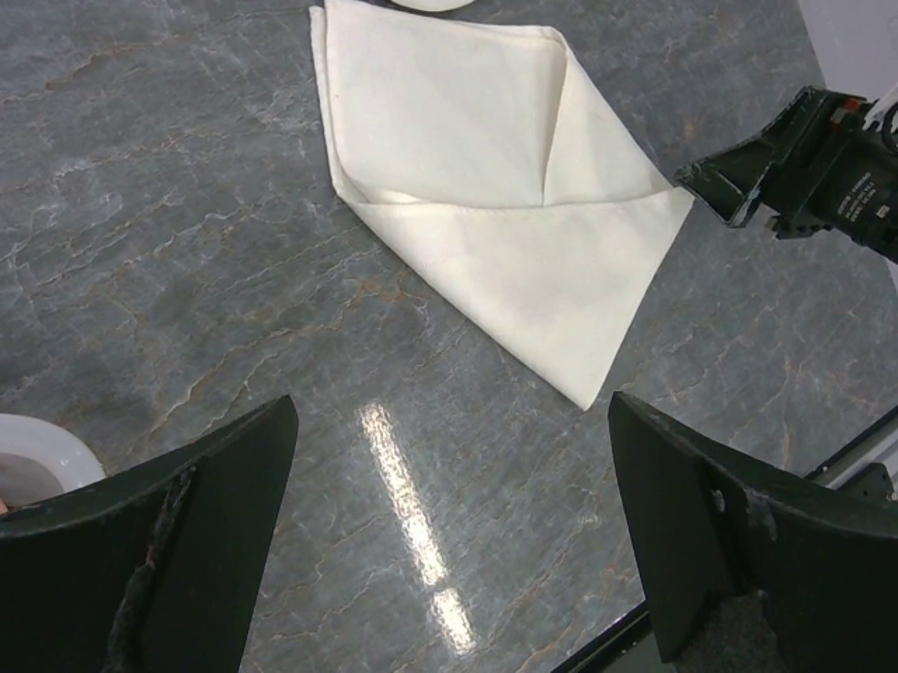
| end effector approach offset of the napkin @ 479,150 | 12.0 inches |
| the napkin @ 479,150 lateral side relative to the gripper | Right |
